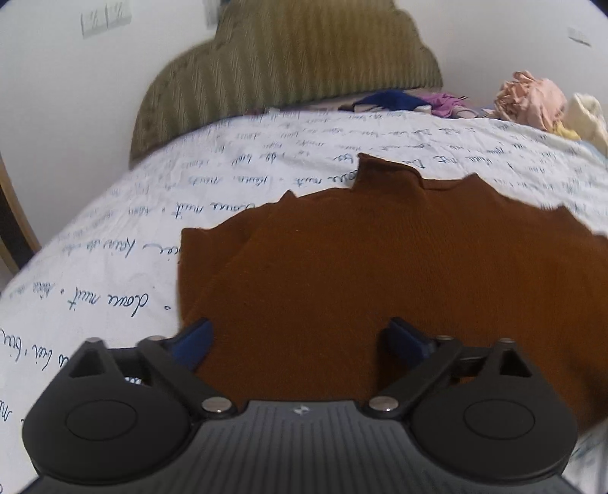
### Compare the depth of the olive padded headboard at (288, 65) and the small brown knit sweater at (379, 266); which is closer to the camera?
The small brown knit sweater.

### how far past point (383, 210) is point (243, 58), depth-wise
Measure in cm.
57.8 cm.

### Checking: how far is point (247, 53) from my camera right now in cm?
83.8 cm.

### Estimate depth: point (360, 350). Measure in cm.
14.2 cm.

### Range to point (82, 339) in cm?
16.2 cm.

